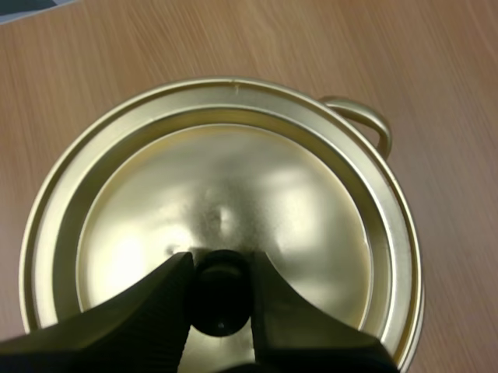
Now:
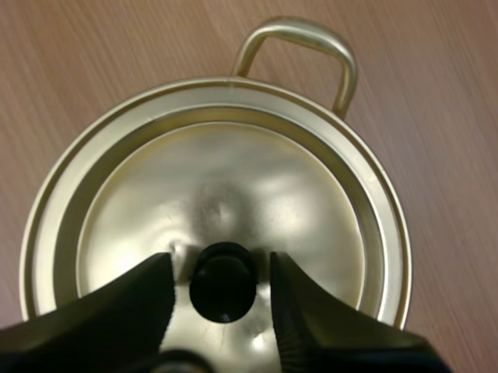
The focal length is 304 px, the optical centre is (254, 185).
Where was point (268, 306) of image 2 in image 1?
hidden
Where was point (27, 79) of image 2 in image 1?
hidden
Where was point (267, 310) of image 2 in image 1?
hidden
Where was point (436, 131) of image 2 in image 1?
[454, 185]
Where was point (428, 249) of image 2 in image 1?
[444, 290]
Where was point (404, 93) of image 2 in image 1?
[426, 150]
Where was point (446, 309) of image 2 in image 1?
[461, 349]
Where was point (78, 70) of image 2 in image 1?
hidden
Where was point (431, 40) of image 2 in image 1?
[451, 106]
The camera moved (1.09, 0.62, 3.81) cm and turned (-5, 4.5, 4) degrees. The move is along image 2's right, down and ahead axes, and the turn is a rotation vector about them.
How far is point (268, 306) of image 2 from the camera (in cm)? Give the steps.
Match in image 1: hidden, so can't triangulate
Depth by eye ≈ 13.4 cm
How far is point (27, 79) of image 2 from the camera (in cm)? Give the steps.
Match in image 1: hidden, so can't triangulate
Depth by eye ≈ 20.3 cm
